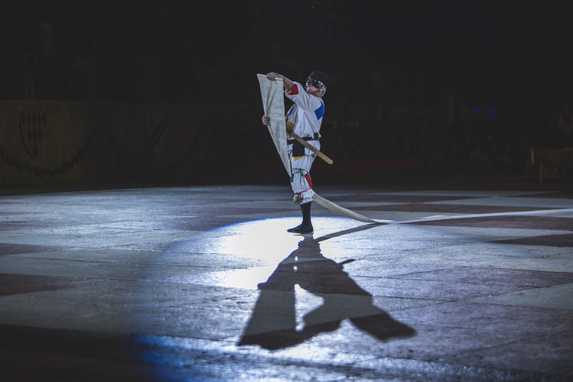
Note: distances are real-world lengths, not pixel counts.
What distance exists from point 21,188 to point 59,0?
5.72 m

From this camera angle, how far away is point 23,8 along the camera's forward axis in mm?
23141

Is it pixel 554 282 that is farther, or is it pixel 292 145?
pixel 292 145

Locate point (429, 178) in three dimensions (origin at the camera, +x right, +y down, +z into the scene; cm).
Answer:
(424, -36, 2561)

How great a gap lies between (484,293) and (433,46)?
28.5m

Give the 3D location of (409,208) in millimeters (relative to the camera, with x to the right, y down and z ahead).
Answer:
(2155, 312, 15109)

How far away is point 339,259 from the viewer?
8.98 metres

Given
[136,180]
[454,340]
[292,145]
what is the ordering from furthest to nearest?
[136,180] > [292,145] > [454,340]

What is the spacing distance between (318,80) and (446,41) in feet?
78.1

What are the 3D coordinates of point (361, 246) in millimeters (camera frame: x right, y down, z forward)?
(871, 640, 10062)

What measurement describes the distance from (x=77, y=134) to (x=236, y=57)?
6337 millimetres

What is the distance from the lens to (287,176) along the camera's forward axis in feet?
87.5

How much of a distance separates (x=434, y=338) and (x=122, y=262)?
13.7 ft

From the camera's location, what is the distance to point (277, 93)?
11.1 meters

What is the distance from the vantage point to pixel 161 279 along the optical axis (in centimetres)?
777

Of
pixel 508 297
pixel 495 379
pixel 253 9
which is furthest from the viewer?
pixel 253 9

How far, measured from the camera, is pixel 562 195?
60.3 ft

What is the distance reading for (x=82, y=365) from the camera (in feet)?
16.1

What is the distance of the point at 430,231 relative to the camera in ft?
38.1

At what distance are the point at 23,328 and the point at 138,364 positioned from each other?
1.25 metres

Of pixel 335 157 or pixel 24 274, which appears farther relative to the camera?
pixel 335 157

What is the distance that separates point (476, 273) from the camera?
806cm
